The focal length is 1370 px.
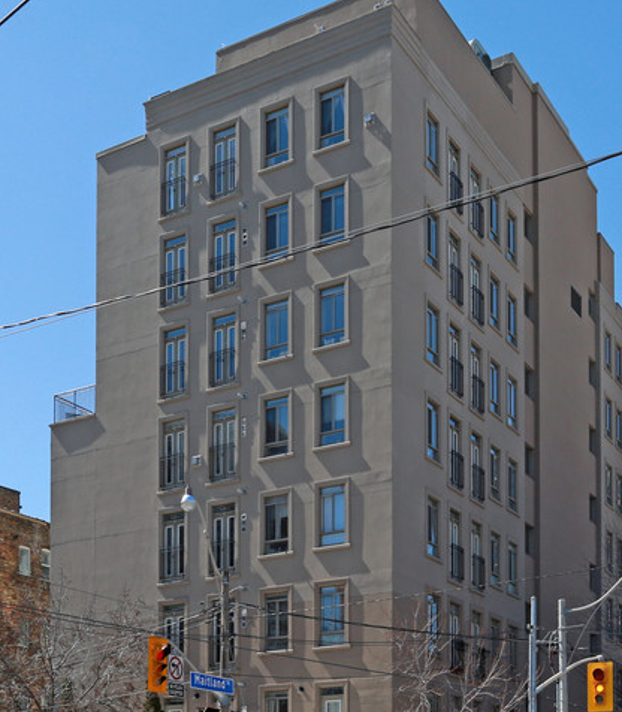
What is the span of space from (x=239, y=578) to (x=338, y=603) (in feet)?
13.8

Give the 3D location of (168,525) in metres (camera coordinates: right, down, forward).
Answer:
(-5.40, 6.42, 51.63)

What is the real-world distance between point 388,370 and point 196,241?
34.3ft

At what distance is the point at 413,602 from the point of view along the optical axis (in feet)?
150

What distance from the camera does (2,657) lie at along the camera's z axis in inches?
1755

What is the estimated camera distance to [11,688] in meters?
41.8

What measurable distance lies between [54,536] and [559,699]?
24.7 metres

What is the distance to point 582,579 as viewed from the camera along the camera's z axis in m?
64.5

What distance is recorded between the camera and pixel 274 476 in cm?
4879

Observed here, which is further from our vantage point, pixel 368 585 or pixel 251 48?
pixel 251 48

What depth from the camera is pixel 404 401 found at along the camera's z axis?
47310 millimetres

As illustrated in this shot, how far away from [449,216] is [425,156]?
283 cm

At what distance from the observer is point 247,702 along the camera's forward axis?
47.1 meters

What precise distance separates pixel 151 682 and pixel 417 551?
715 inches

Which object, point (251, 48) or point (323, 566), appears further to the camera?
point (251, 48)

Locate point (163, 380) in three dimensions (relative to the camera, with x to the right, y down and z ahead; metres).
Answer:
(-5.69, 0.95, 52.95)

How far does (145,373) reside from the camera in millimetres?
53730

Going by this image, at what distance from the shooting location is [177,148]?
180 ft

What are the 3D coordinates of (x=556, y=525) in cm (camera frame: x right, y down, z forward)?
(1110, 766, 6192)

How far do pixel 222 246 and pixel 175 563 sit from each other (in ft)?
39.6
